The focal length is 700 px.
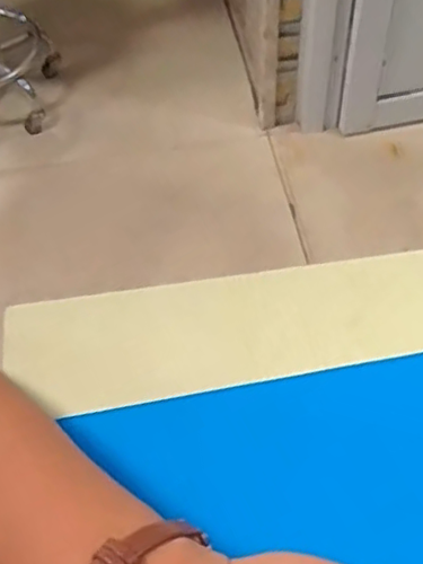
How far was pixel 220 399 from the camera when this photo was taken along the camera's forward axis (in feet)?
1.25

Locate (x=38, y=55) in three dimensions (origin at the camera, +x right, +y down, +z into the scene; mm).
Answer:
(-385, -506, 1605)

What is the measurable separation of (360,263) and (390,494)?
5.56 inches

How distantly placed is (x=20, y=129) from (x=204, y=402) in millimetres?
1404

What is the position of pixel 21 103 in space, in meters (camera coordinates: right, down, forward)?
(-0.433, -0.409, 1.642)

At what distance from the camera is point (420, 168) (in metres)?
1.55

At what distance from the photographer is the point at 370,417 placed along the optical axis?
37.6 centimetres

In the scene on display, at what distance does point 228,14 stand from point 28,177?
0.73 meters

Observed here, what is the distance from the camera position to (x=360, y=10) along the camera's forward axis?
4.551 ft

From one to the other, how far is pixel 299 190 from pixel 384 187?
0.614 ft

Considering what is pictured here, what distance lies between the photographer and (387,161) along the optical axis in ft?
5.12

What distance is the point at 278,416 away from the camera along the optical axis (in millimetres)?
378

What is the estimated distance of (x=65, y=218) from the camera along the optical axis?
1.57 meters

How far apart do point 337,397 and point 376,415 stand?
0.074ft

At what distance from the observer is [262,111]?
1.59 m

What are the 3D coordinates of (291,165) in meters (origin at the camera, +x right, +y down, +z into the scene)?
(0.181, -0.260, 1.575)

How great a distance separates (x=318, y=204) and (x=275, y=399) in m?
1.22

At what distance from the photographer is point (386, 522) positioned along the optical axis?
1.150ft
